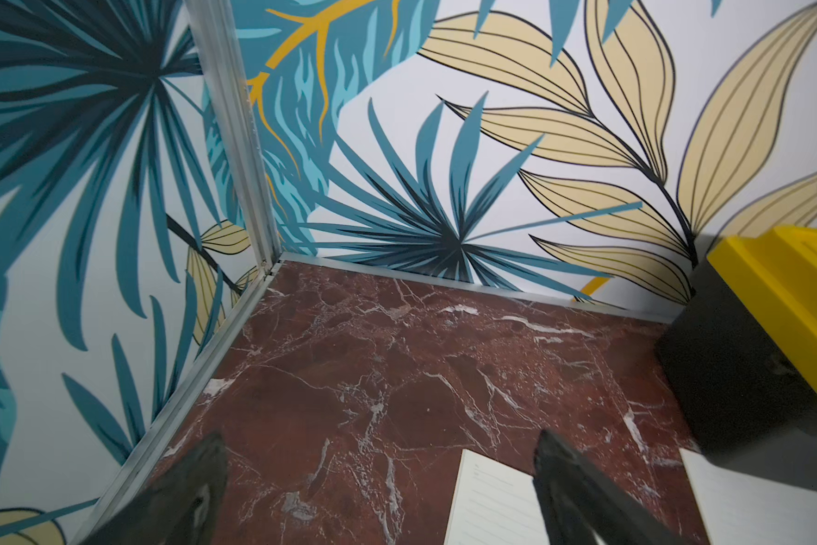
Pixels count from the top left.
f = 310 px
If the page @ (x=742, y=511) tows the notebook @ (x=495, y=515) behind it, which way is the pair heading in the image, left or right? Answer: Right.
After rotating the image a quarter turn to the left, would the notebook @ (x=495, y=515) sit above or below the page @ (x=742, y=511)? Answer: Below.
